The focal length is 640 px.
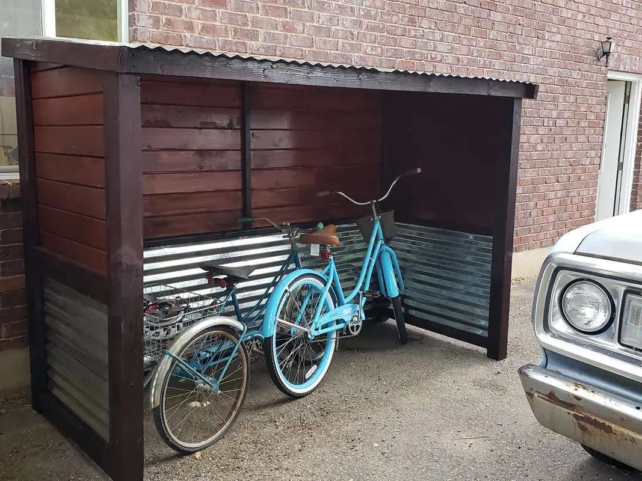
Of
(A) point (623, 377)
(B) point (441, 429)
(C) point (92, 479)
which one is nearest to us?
(A) point (623, 377)

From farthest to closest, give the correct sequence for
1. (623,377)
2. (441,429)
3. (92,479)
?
(441,429) → (92,479) → (623,377)

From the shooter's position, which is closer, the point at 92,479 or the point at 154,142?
the point at 92,479

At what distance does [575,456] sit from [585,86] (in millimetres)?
5289

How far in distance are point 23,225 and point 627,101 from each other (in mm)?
7632

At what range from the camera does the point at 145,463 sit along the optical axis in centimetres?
319

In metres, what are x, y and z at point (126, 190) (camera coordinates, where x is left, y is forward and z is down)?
(0.81, 2.63, -0.21)

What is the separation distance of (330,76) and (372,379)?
2.03 m

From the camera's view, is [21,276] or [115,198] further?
[21,276]

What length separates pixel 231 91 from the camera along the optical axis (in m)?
4.23

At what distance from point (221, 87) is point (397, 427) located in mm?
2388

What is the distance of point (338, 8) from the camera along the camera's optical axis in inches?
199

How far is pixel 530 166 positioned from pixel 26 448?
18.4ft

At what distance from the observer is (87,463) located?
3133 millimetres

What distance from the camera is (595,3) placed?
7.39 m

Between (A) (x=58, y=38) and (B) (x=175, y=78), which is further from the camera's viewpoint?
(B) (x=175, y=78)

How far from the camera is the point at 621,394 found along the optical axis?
235cm

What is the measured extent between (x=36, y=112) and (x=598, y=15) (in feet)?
21.4

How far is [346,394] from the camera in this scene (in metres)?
4.03

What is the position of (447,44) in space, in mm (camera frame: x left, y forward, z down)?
(-1182, 5990, -1831)

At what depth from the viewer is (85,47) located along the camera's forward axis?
2.65 meters

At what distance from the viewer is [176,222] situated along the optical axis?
4043 mm

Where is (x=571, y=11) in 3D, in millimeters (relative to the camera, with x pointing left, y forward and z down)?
(-2774, 7154, -2533)
